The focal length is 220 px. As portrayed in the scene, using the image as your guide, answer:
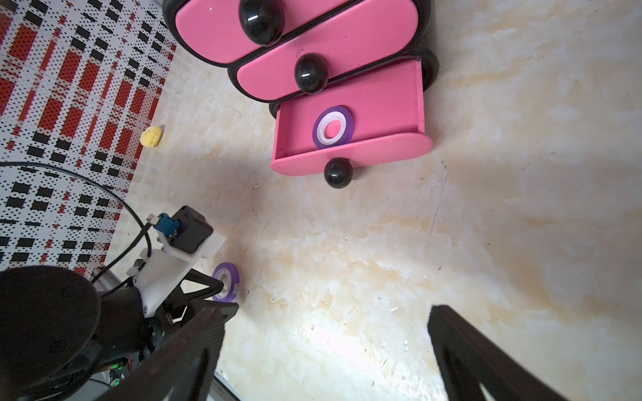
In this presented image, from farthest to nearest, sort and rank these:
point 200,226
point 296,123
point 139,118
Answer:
point 139,118 > point 296,123 > point 200,226

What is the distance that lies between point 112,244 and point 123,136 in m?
0.28

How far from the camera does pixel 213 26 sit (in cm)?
17.8

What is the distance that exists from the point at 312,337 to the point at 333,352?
28 millimetres

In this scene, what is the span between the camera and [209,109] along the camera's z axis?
48.7 cm

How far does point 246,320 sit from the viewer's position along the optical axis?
0.30 m

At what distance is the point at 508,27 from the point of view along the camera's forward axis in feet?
0.71

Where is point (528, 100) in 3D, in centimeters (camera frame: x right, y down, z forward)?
(18.0, -7.9, 19.6)

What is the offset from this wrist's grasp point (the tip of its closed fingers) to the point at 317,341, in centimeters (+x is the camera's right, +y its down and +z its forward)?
(-0.6, 9.7, 15.2)

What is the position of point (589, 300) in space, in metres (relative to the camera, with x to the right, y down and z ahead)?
(0.183, 0.066, 0.154)

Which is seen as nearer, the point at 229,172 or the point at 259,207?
the point at 259,207

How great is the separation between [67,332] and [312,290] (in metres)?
0.19

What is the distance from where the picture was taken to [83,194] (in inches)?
23.04

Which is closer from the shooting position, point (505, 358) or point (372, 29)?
point (505, 358)

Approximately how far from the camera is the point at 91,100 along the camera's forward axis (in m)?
0.57

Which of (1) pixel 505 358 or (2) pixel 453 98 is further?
(2) pixel 453 98

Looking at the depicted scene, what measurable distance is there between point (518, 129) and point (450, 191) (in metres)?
0.07

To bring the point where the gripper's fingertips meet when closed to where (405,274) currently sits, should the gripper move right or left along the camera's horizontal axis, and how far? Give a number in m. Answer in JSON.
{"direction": "right", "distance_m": 0.079}

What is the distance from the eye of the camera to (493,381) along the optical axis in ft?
0.21

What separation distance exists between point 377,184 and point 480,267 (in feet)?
0.39

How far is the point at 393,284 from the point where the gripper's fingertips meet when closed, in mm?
146

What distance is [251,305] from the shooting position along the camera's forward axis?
305 millimetres

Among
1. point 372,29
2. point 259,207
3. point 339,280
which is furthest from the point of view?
point 259,207

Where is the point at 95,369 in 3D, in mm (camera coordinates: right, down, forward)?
(-196, 139, 194)

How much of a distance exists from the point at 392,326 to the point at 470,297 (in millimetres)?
72

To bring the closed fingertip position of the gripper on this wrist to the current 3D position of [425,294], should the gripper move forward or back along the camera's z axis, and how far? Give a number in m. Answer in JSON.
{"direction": "forward", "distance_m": 0.109}

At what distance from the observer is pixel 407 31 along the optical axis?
176 mm
